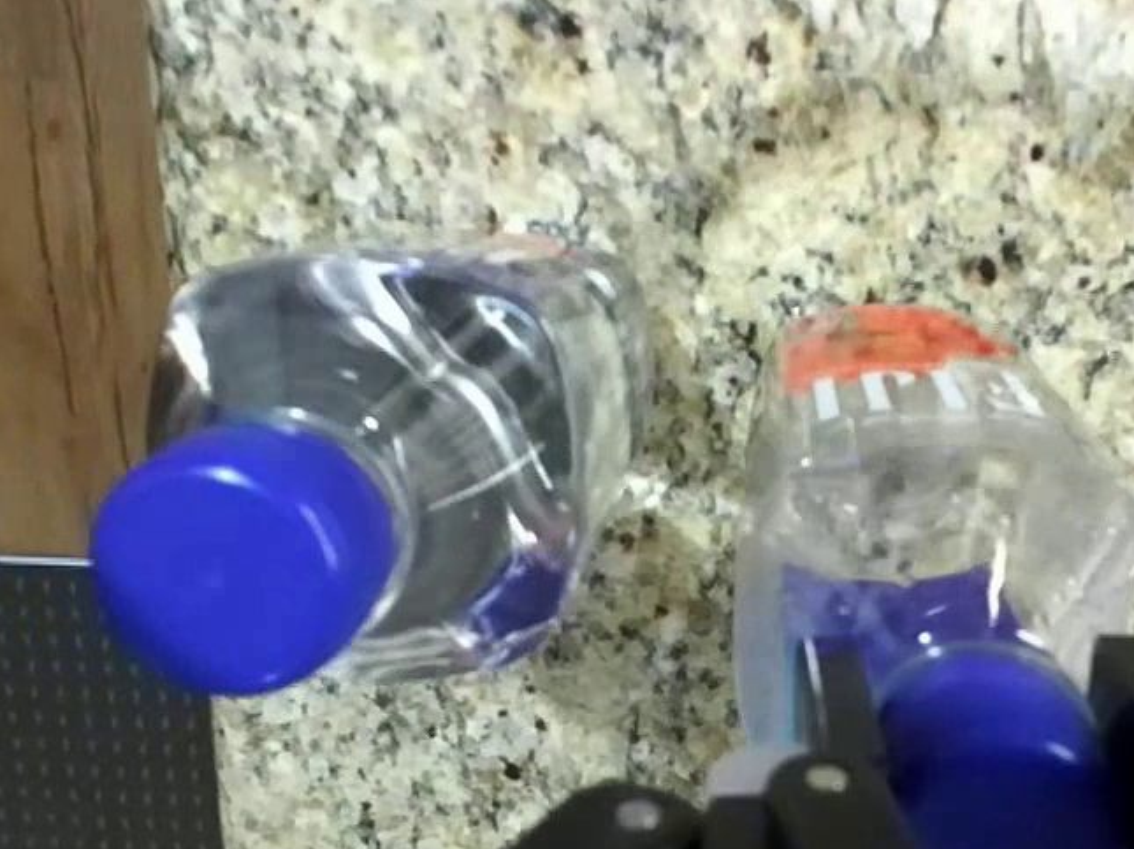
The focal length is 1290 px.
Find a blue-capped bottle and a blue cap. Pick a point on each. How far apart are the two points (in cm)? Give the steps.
Blue-capped bottle: at (350, 519), depth ≈ 14.8 cm
Blue cap: at (241, 536), depth ≈ 14.1 cm
Difference in the image plane ≈ 1.0 cm
Depth difference = 14.8 - 14.1 = 0.7 cm
Distance = √(difference in the image plane² + depth difference²) = √(1.0² + 0.7²) = 1.2 cm
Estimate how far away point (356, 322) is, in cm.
17.5
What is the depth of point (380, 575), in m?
0.15
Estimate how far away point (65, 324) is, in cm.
117.7
